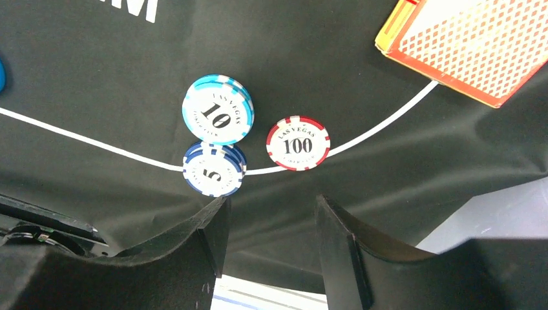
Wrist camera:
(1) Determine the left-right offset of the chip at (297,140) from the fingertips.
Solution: 0.7 inches right
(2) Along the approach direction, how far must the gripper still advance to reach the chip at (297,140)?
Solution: around 1.6 inches
